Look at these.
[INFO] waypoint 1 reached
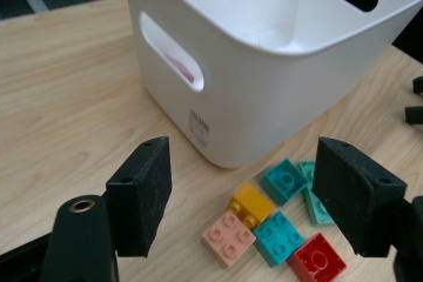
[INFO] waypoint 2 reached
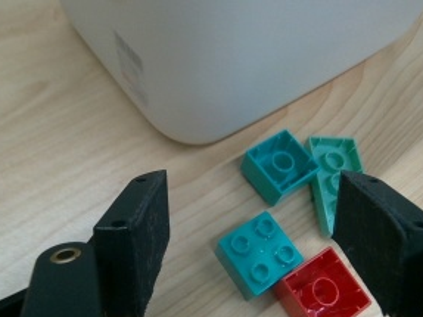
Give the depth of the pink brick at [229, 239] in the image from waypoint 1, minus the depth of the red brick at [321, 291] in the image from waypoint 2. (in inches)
1.8 inches
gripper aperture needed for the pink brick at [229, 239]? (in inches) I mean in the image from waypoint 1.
About 1.3 inches
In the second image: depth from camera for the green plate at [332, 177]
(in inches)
About 7.5 inches
